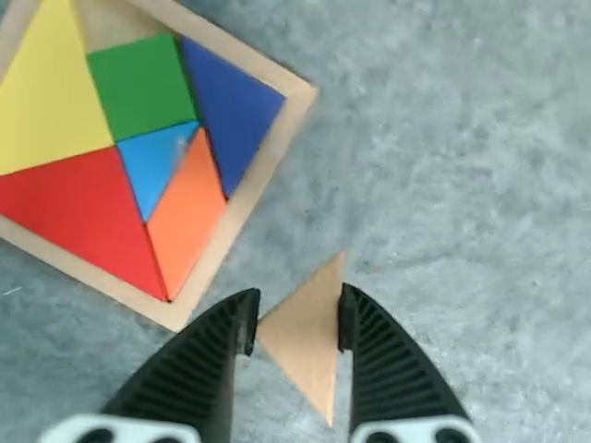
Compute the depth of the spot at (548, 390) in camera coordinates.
The camera is 20.1 centimeters from the spot at (548, 390).
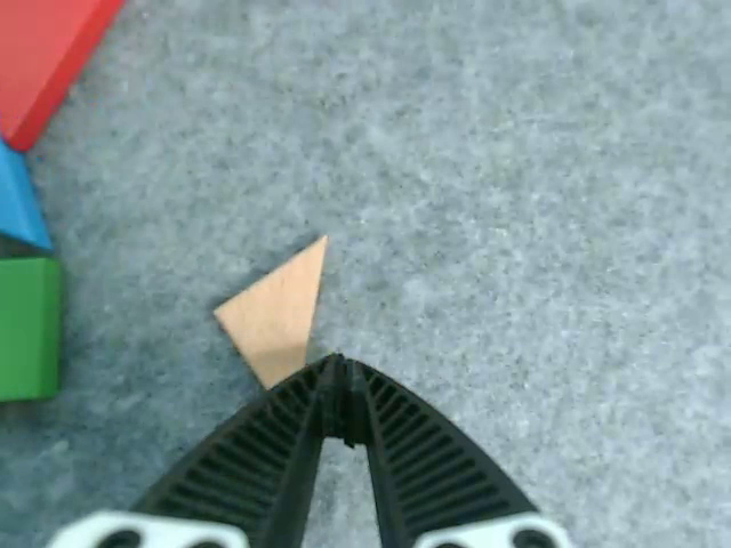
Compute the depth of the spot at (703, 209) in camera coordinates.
The camera is 14.5 centimeters from the spot at (703, 209).
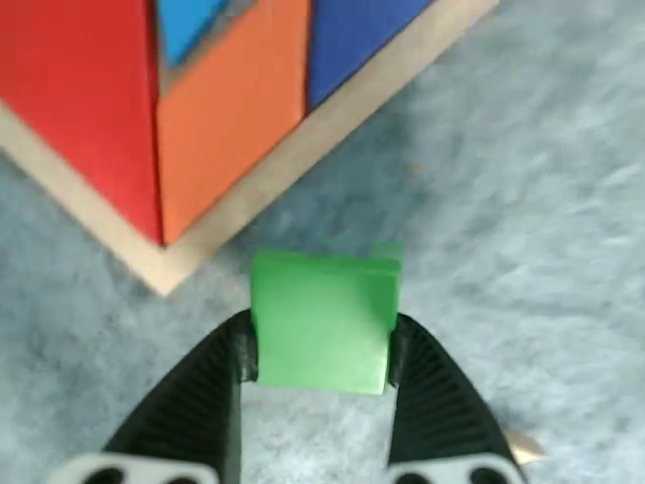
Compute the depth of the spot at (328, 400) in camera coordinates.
The camera is 14.7 centimeters from the spot at (328, 400).
